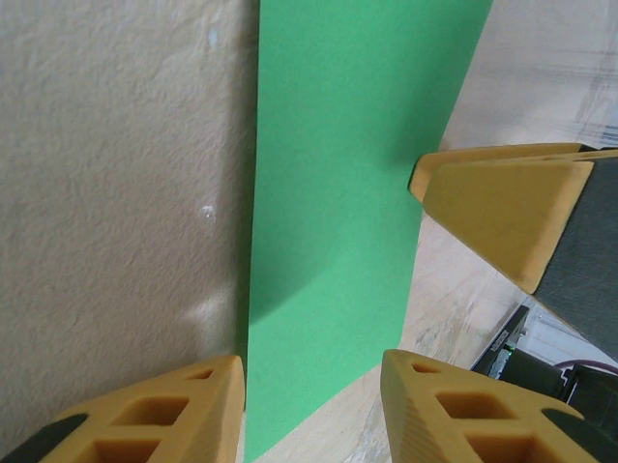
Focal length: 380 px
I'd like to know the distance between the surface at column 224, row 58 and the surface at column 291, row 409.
11.8 cm
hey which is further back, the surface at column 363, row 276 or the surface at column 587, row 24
The surface at column 587, row 24
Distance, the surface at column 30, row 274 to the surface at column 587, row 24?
33.9 cm
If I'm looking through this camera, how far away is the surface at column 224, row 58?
7.2 cm
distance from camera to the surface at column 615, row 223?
9.1 cm
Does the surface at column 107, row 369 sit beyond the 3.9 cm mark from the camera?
Yes
